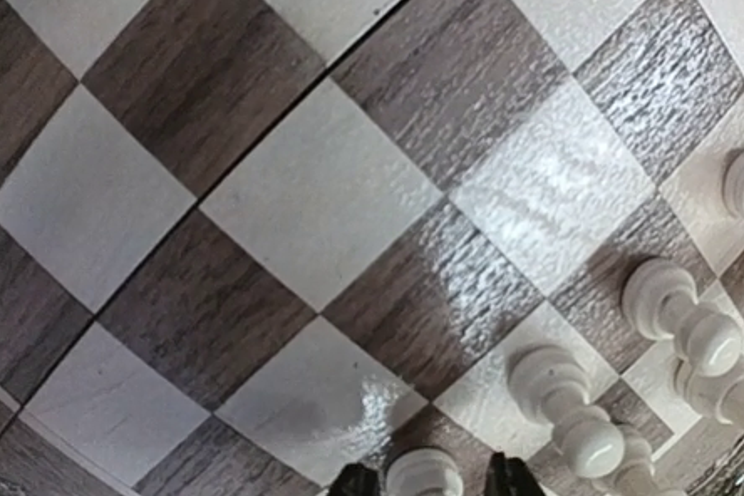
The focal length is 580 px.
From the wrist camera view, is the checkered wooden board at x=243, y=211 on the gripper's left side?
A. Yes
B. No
A.
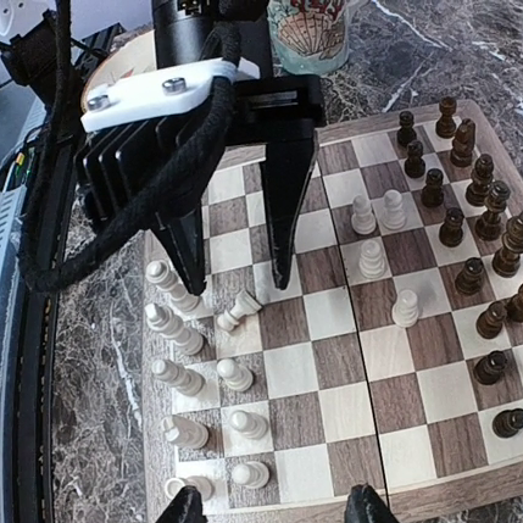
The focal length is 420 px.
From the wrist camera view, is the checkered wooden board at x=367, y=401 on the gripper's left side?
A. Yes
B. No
B.
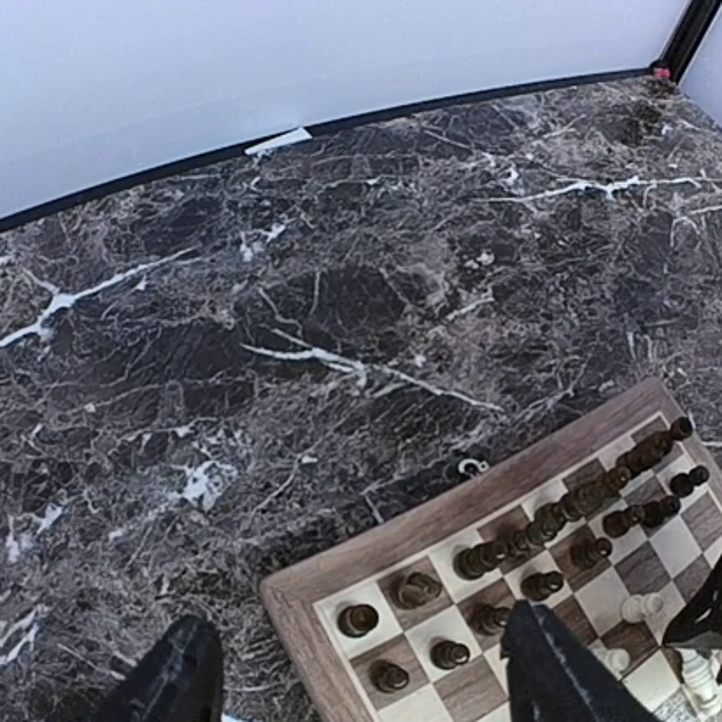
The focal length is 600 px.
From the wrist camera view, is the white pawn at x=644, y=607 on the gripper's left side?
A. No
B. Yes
A.
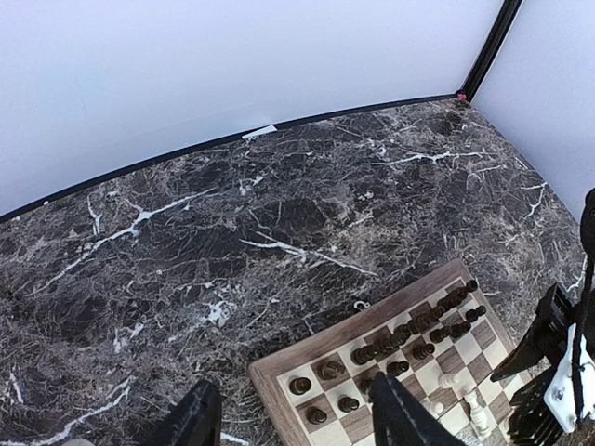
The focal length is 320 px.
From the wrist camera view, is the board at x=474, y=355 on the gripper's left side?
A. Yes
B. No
B.
